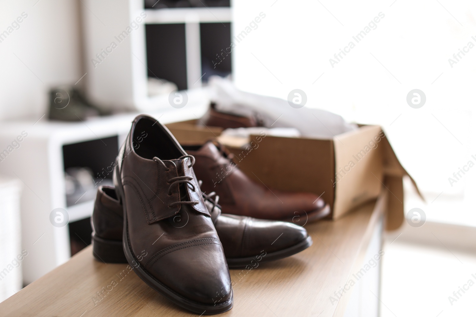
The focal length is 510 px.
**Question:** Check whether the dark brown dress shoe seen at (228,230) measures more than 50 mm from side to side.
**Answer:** yes

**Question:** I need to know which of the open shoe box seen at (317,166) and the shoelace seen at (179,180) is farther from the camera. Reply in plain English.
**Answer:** The open shoe box, it's more distant.

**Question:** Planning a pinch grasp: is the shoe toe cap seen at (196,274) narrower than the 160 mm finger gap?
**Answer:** yes

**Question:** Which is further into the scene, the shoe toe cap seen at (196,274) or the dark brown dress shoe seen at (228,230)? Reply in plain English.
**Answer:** The dark brown dress shoe is the farther one.

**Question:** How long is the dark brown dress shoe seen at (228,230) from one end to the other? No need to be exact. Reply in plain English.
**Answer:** Around 291 mm, longest side.

